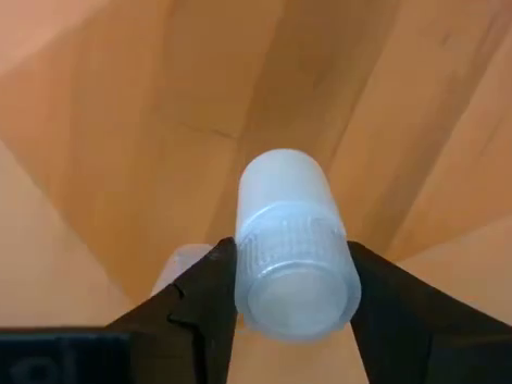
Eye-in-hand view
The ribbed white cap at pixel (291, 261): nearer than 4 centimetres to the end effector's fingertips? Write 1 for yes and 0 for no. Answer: 1
